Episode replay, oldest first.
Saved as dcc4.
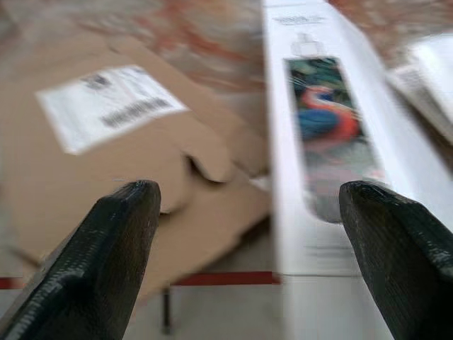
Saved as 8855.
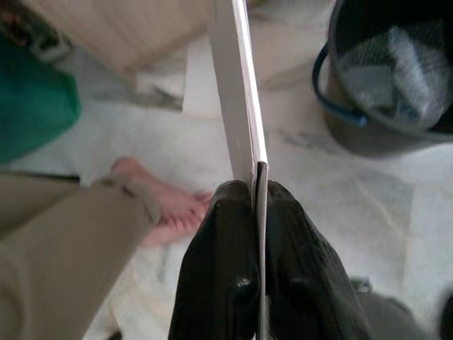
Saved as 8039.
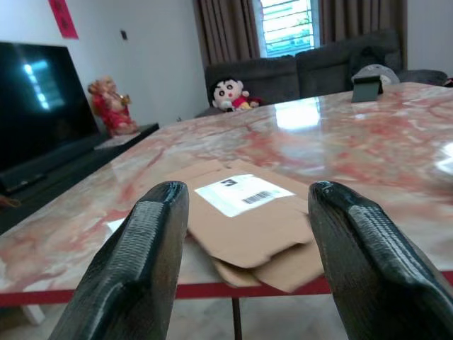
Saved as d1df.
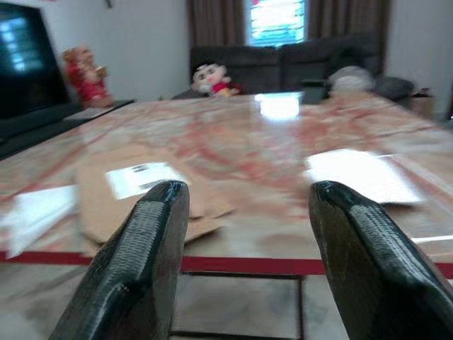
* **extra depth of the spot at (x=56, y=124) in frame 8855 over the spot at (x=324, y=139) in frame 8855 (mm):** 208
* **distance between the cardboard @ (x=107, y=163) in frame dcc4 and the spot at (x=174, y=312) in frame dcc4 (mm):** 100
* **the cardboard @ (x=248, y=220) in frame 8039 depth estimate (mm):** 294
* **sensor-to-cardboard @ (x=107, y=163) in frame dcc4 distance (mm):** 182
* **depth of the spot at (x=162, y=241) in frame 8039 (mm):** 64
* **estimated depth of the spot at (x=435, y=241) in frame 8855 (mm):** 577
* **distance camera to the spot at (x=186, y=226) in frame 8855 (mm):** 610
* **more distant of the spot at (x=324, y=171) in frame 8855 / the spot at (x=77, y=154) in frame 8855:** spot at (x=77, y=154) in frame 8855
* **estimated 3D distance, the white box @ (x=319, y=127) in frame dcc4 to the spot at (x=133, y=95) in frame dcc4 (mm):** 155
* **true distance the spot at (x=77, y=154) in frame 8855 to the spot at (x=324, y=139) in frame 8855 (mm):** 685
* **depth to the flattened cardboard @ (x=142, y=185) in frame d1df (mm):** 381
